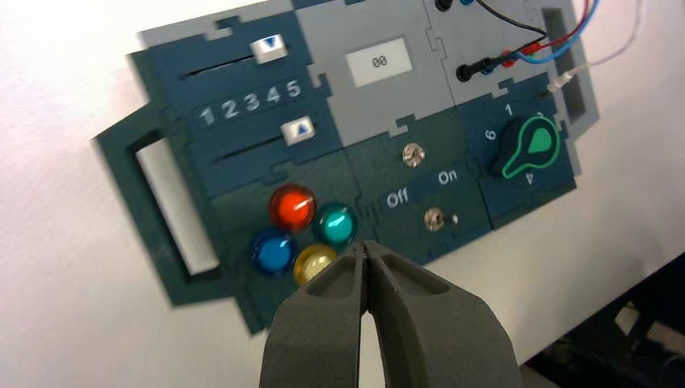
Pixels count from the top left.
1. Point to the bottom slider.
<299, 130>
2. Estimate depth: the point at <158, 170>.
297 millimeters, roughly.
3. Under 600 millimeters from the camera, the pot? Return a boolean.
I can't see the pot here.
